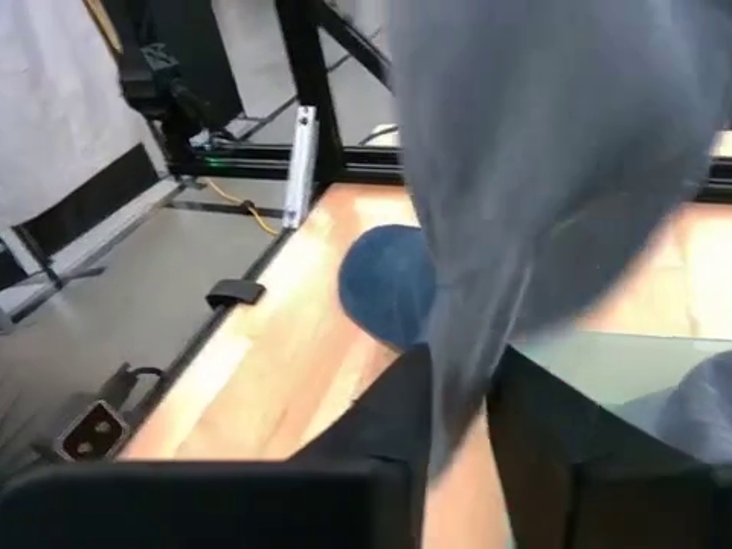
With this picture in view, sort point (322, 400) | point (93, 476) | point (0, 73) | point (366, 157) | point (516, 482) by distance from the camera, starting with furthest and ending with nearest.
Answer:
1. point (0, 73)
2. point (366, 157)
3. point (322, 400)
4. point (516, 482)
5. point (93, 476)

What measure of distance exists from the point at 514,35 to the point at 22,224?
7.500ft

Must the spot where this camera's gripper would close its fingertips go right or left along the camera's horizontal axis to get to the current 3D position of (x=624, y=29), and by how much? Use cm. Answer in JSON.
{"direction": "right", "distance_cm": 2.9}

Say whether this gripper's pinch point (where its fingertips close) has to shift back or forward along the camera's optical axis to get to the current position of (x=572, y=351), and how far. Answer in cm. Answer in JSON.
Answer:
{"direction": "forward", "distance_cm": 28.5}

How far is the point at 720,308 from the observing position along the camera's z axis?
15.75 inches

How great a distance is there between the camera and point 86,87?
2.095 metres

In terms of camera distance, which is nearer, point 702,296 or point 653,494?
point 653,494

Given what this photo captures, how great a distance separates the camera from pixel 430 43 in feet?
0.311

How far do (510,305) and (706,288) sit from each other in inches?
16.79

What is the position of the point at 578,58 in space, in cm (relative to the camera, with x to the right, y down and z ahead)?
(4.0, -4.1, 9.0)

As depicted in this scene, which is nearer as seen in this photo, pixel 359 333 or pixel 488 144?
pixel 488 144

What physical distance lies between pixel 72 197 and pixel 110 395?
6.640ft

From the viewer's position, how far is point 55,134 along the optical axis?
2016 millimetres

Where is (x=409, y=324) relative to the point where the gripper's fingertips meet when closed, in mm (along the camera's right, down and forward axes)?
(18, 23, 309)

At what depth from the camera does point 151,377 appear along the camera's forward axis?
449 millimetres

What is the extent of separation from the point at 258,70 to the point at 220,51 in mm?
672

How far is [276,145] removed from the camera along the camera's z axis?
29.83 inches

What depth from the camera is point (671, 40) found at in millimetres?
90

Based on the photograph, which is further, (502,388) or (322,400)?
(322,400)

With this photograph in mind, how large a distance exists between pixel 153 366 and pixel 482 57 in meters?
0.445

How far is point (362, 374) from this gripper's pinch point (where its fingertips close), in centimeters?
31.5

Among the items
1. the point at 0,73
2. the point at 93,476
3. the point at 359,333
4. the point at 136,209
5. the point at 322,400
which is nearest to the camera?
the point at 93,476

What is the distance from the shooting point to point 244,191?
2400mm

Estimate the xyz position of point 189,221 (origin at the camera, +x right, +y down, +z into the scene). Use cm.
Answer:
(-78.0, -23.4, 226.4)

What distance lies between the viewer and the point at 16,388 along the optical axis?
76.2cm

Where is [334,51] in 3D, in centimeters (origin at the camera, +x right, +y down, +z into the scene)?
(-3.5, -25.6, 56.7)
